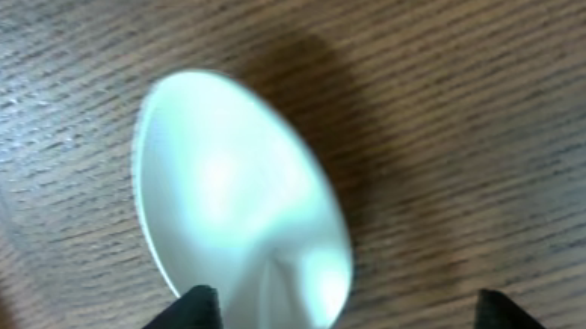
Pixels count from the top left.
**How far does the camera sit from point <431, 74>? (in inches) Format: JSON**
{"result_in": 3.6}

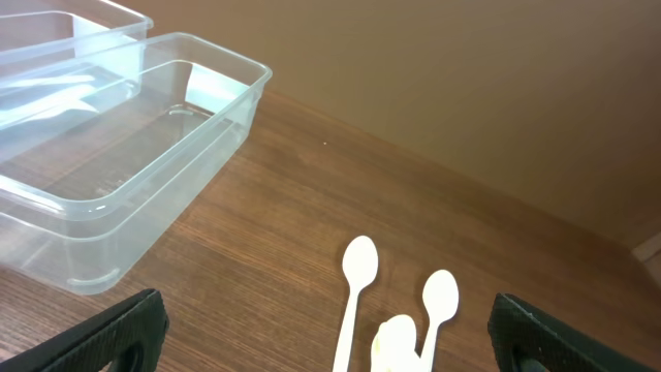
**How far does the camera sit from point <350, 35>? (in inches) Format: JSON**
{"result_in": 21.5}

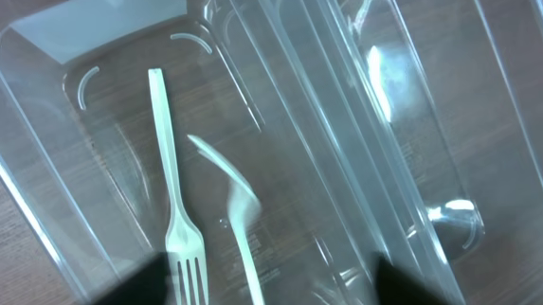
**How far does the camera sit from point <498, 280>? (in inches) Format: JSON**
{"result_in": 11.8}

